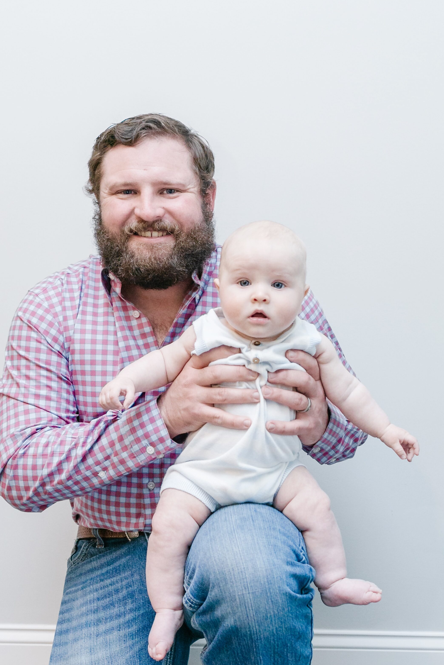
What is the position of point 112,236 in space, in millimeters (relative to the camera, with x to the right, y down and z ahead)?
(-240, -211, 1703)

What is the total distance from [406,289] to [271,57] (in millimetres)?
688

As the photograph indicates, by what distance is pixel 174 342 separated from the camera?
1485mm

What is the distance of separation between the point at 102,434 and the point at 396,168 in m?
1.05

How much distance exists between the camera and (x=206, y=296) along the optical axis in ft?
5.74

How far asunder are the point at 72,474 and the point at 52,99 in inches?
40.4

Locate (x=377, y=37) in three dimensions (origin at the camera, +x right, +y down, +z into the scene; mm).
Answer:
(396, -751, 1966)

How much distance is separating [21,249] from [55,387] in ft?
1.80

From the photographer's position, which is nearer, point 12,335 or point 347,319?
point 12,335

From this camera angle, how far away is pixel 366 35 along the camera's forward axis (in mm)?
1966

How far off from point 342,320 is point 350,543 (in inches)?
24.1

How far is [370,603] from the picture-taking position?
1.58m

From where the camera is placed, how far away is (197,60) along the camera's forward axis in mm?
1983

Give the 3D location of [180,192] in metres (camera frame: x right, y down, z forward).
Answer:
(-0.09, -0.31, 1.73)

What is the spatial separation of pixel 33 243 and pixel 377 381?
0.98 m

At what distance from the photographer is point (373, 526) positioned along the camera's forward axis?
206cm

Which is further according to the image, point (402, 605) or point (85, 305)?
point (402, 605)

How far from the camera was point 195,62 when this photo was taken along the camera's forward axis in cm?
198

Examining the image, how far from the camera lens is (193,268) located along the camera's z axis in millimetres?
1713

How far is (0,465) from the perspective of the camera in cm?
154
